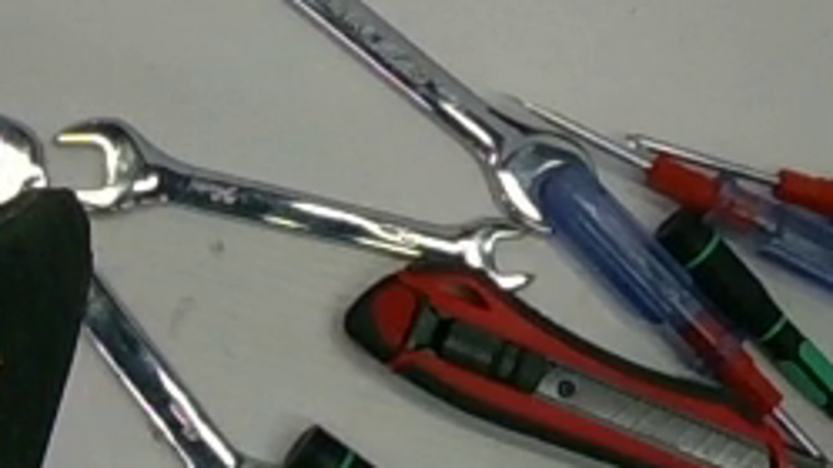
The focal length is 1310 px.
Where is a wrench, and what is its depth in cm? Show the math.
Pixel: (142, 175)
Edges: (103, 165), (501, 240)
Size in pixels = √((501 - 103)² + (240 - 165)²) = 405 px
Actual size ≈ 12.3 cm
Distance from the camera = focal length · actual size / size in pixels = 1310 · 12.3 / 405 = 39.8 cm
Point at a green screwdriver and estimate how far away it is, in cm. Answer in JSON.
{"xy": [322, 459], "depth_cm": 36.9}
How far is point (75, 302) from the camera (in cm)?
14.9
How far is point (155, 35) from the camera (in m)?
0.40
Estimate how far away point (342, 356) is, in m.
0.39
